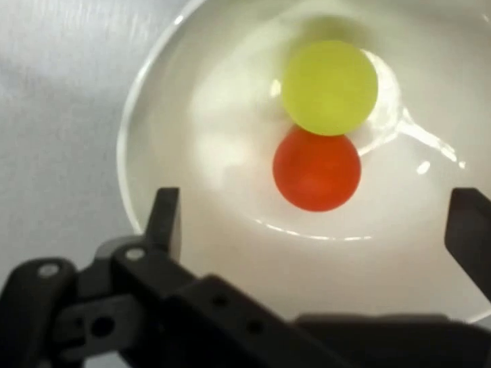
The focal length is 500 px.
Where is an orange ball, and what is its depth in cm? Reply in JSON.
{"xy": [317, 172], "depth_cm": 21.3}
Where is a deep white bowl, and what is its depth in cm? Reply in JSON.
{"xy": [200, 262], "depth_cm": 21.1}
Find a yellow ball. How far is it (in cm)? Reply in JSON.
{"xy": [329, 87], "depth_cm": 18.5}
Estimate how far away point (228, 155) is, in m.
0.228
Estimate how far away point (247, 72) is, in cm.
21.0
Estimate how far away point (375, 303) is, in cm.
22.8
